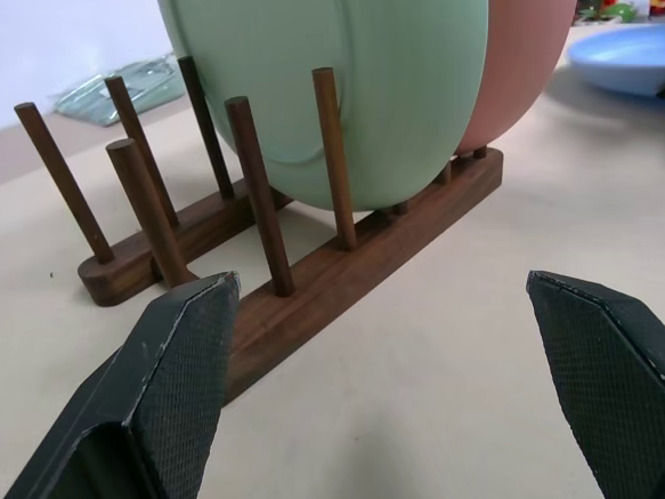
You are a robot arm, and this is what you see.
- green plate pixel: x=354, y=75
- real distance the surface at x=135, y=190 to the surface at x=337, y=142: 77 mm
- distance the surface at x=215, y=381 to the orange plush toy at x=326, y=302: no orange plush toy in this image
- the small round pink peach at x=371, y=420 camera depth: not in the image
